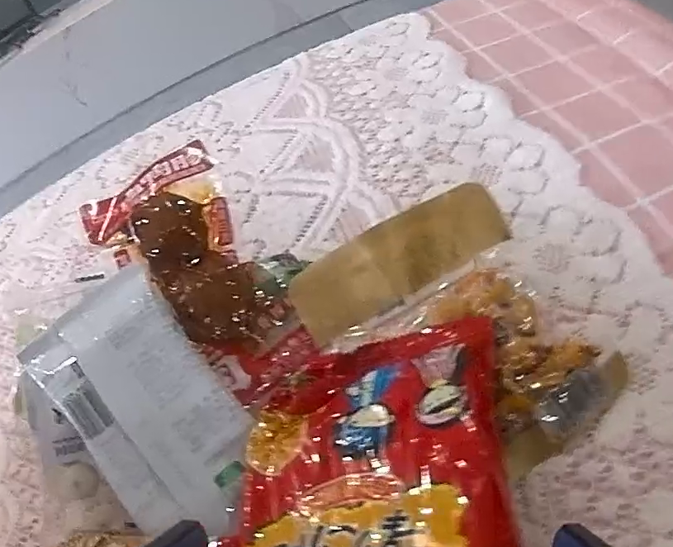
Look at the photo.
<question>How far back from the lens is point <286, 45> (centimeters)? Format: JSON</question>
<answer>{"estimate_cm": 152}</answer>
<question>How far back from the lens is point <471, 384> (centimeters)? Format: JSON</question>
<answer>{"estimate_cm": 18}</answer>
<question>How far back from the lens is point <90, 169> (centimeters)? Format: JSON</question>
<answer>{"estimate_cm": 46}</answer>
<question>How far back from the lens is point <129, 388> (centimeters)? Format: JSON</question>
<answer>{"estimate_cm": 22}</answer>
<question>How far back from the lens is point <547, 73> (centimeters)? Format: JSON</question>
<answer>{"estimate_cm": 34}</answer>
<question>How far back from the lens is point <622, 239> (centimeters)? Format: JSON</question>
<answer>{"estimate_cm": 24}</answer>
